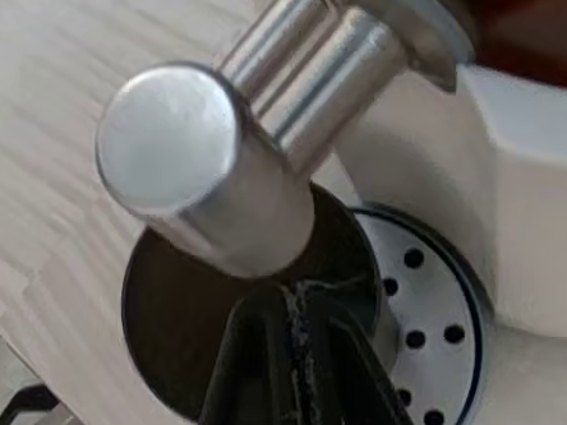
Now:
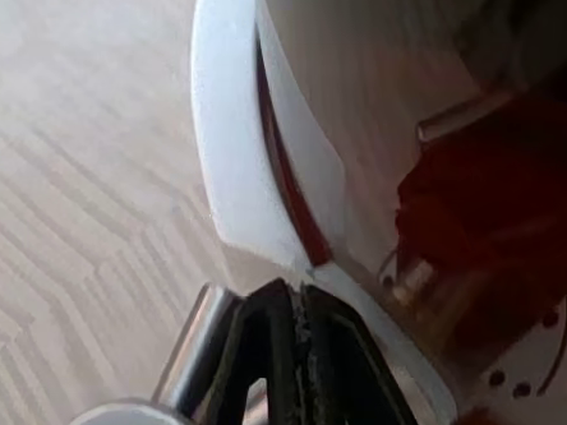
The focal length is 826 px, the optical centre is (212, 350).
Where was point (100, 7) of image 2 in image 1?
out of view
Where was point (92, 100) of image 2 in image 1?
out of view
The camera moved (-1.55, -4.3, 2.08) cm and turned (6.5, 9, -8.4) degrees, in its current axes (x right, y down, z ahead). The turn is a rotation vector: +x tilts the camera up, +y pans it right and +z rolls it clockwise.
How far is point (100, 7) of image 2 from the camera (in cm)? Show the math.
In image 1: out of view, so can't triangulate
Estimated depth ≈ 44.3 cm
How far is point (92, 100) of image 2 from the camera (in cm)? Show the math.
In image 1: out of view, so can't triangulate
Estimated depth ≈ 42.7 cm
